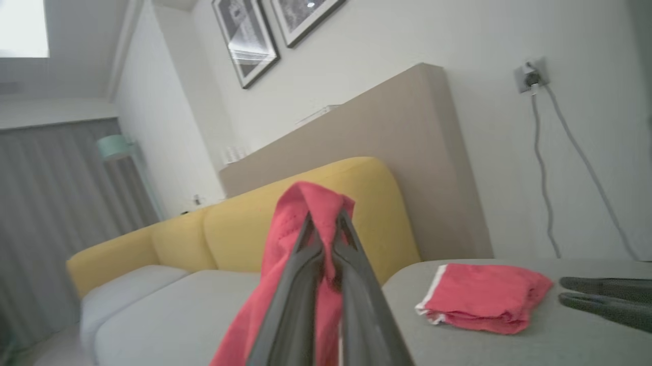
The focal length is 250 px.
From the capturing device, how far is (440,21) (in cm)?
95.4

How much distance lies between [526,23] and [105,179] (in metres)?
3.763

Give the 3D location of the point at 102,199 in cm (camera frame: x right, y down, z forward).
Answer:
(-250.4, 5.3, 269.9)

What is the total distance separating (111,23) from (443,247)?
2949 millimetres

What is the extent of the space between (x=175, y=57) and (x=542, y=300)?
2.264 meters

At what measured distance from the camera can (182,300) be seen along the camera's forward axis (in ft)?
3.174

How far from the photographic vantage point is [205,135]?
5.803 feet

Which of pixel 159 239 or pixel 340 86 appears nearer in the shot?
pixel 340 86

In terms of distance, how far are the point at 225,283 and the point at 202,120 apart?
1.280 metres

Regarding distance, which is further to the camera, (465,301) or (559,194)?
(559,194)

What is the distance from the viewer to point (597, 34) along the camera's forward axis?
71.4 cm

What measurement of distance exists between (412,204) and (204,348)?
77.5 cm

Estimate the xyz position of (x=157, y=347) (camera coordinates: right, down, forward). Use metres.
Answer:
(-0.473, 0.429, 0.675)

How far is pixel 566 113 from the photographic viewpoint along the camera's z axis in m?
0.813

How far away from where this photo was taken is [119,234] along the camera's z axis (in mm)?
2752

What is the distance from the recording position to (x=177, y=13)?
5.871 ft

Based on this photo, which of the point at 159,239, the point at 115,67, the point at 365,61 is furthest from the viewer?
the point at 115,67

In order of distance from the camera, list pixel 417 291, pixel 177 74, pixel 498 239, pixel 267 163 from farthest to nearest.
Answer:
pixel 177 74, pixel 267 163, pixel 498 239, pixel 417 291

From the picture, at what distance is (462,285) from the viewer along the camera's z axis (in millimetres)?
431

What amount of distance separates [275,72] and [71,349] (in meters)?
2.503

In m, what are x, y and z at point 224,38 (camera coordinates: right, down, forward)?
(-0.704, -1.088, 1.694)

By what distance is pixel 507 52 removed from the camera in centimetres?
86.4

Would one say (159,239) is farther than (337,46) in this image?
Yes
